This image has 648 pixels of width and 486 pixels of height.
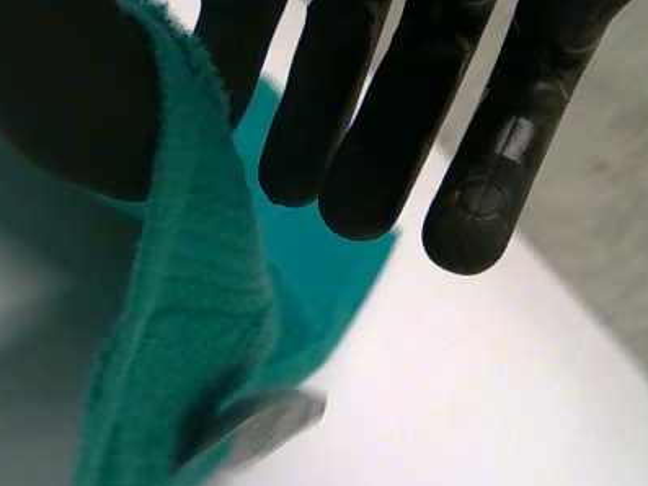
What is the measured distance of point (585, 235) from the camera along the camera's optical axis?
2.325ft

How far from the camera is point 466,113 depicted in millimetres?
713

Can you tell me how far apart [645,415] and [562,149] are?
27.2 cm

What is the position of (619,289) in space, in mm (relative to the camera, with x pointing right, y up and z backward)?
(313, -50, -712)

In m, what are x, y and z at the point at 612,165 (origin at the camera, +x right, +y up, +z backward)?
(0.291, 0.078, -0.678)

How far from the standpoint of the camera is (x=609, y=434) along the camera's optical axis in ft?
1.722

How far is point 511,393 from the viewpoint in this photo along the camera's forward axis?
0.446 meters

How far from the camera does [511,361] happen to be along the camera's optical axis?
48.1cm

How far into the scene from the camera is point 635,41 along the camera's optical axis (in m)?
0.639

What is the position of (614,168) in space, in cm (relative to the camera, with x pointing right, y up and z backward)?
(29.3, 7.5, -67.9)

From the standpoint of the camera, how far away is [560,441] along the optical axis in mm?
450

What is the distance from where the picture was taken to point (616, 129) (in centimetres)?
66.8

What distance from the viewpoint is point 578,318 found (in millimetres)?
656
